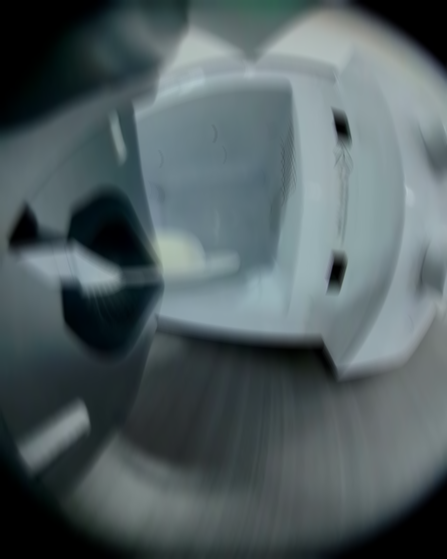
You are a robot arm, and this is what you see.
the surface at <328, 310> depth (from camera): 0.082 metres
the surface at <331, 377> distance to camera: 0.076 metres
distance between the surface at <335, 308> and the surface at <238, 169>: 0.306 metres
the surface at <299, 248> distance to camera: 0.078 metres
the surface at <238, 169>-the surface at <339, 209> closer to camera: The surface at <339, 209>
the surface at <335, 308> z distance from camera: 0.079 metres
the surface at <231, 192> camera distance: 0.286 metres
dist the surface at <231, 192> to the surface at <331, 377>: 0.368 metres
